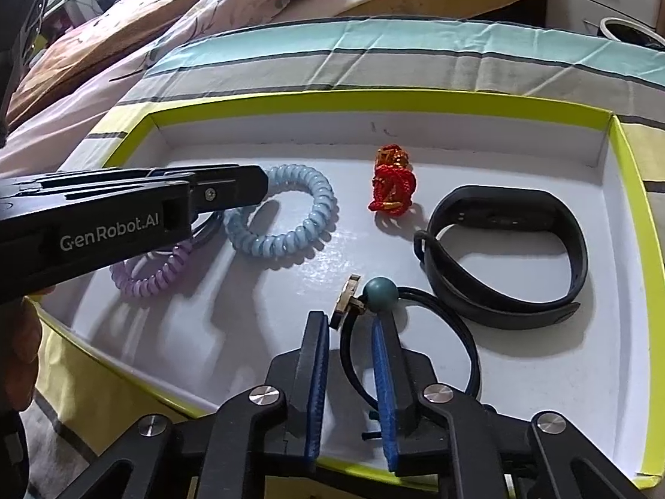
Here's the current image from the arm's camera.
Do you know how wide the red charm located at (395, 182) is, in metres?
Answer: 0.018 m
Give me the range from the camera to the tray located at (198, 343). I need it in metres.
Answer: 0.144 m
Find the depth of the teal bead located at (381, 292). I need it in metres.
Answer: 0.129 m
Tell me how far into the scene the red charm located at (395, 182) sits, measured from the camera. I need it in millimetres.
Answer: 149 mm
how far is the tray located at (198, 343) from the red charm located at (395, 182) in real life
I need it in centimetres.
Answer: 10.7 cm
